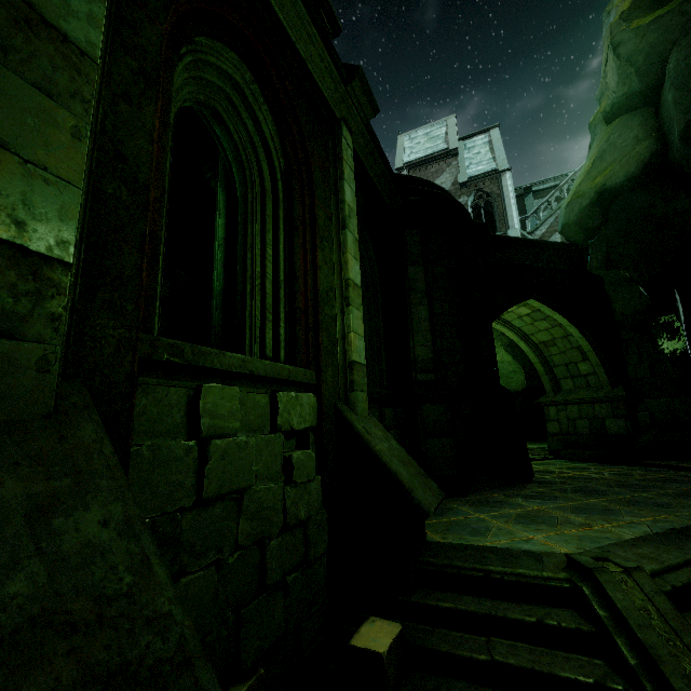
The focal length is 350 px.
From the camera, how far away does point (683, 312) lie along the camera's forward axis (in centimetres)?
981

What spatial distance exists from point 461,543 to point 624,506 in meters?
3.56

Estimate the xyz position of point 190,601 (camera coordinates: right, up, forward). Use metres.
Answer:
(-1.03, -1.71, 2.30)

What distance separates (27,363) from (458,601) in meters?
4.27

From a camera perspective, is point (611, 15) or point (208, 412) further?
point (611, 15)

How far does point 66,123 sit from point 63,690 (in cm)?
236

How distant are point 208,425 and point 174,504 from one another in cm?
58

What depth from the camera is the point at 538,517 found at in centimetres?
557

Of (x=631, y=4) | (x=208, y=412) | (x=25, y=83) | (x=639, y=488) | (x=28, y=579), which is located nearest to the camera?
(x=28, y=579)

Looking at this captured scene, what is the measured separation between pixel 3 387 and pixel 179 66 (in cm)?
340

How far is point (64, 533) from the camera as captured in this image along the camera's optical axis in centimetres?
125

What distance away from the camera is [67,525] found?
4.19 ft

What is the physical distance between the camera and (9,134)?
5.13ft

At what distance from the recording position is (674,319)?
10977 mm

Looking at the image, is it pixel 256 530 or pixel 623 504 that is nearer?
pixel 256 530

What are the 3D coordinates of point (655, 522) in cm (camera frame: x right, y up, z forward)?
(457, -260, 509)

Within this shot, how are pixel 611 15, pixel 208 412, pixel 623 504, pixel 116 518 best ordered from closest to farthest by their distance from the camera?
pixel 116 518 → pixel 208 412 → pixel 623 504 → pixel 611 15

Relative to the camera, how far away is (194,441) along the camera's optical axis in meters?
2.61

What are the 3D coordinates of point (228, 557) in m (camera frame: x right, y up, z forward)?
(-0.92, -1.66, 2.70)

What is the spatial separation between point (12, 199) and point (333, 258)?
12.8 ft

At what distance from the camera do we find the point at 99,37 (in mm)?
2027

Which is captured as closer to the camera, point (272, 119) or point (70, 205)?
point (70, 205)

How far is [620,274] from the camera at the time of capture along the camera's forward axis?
1157cm
